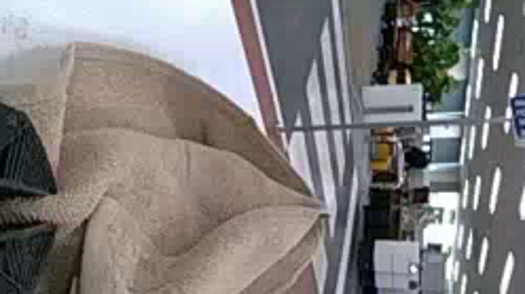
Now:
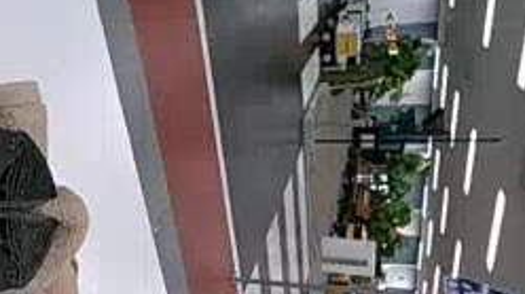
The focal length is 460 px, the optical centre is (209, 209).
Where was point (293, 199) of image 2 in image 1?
[330, 46]
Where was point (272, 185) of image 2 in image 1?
[307, 29]
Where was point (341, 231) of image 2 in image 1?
[383, 79]
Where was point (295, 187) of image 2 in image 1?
[331, 32]
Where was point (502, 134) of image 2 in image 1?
out of view
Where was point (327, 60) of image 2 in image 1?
out of view
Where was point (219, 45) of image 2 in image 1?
out of view
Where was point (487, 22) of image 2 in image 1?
out of view
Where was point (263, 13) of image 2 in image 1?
out of view
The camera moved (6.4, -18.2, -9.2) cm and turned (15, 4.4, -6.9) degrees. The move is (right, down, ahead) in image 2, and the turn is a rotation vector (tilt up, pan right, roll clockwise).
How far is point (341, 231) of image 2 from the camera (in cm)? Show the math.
Match in image 1: (383, 79)
Lens distortion: small
Without the rotation = (383, 79) rotated by (-15, -4.4, 6.9) degrees = (345, 222)
Disparity in y = 222 - 231 = -9 px, too small to triangulate
Depth ≈ 977.8 cm
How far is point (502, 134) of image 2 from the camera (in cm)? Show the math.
Match in image 1: out of view, so can't triangulate
Depth ≈ 632.1 cm
